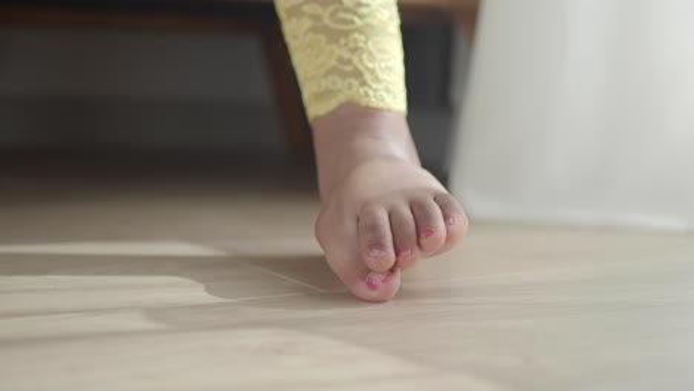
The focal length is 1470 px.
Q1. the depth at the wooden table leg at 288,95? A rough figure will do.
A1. The z-distance from the camera to the wooden table leg at 288,95 is 1.32 m.

